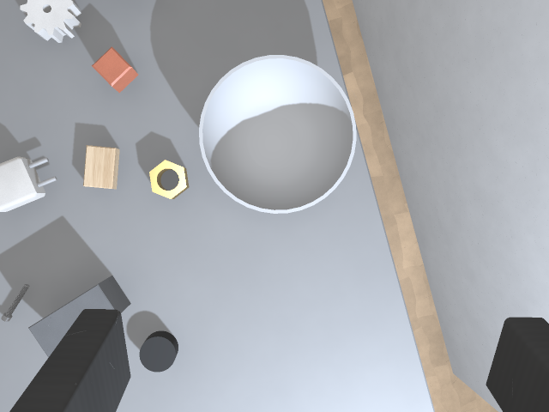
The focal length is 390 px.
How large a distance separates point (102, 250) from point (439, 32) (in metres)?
0.720

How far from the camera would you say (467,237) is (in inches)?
34.06

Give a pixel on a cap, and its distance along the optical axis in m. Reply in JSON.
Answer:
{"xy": [159, 351], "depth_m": 0.364}

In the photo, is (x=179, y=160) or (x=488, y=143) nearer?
(x=179, y=160)

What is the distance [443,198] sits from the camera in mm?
924

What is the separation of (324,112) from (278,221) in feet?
0.374

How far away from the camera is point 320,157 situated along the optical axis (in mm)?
373

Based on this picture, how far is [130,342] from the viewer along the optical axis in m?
0.378

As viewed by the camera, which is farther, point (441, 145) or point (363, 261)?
point (441, 145)

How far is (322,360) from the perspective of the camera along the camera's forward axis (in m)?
0.393

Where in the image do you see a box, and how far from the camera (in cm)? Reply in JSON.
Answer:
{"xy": [69, 312], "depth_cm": 33.4}

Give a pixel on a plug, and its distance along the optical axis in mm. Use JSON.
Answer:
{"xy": [13, 184], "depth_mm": 345}

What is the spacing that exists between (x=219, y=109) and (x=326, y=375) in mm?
281

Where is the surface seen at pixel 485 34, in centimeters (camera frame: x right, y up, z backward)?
(34.0, 27.6, -63.7)

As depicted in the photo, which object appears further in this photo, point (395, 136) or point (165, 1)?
point (395, 136)

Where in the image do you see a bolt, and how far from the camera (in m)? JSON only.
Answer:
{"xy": [15, 304], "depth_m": 0.363}

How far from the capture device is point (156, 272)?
1.241 feet

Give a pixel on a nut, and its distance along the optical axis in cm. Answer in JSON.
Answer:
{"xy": [158, 175], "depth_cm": 36.2}

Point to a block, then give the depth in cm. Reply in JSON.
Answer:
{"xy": [101, 166], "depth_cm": 35.8}

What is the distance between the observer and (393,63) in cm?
97.3

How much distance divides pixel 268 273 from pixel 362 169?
14.0 centimetres

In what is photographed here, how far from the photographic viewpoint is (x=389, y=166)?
1.128m

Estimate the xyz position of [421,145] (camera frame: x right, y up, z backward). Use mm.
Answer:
(355, 146, -952)
